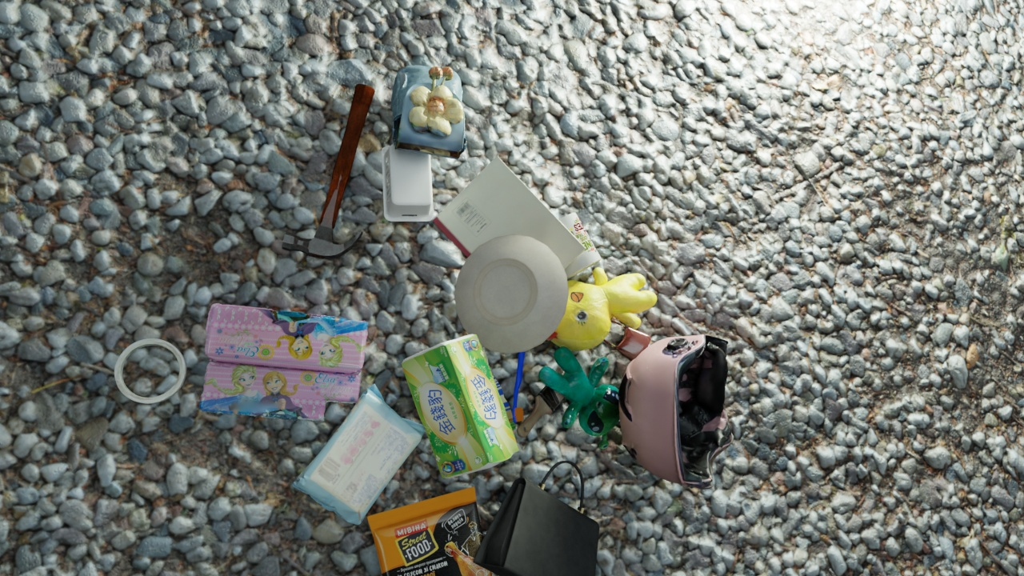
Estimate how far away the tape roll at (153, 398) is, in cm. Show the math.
Edges: (113, 371), (186, 371)
Real size ≈ 10.5 cm
Size in pixels = 186 - 113 = 73 px
Focal length ≈ 730 px
Distance = focal length · real size / size in pixels = 730 · 10.5 / 73 = 105.0 cm
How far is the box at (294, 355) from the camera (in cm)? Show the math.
Edges: (205, 353), (364, 354)
Real size ≈ 23.7 cm
Size in pixels = √((364 - 205)² + (354 - 353)²) = 159 px
Distance = focal length · real size / size in pixels = 730 · 23.7 / 159 = 108.8 cm
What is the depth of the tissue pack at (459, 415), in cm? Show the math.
Edges: (438, 344), (483, 469)
Real size ≈ 20.3 cm
Size in pixels = √((483 - 438)² + (469 - 344)²) = 133 px
Distance = focal length · real size / size in pixels = 730 · 20.3 / 133 = 111.4 cm
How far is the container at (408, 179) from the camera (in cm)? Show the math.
Edges: (408, 150), (408, 222)
Real size ≈ 11.7 cm
Size in pixels = 222 - 150 = 72 px
Distance = focal length · real size / size in pixels = 730 · 11.7 / 72 = 118.6 cm
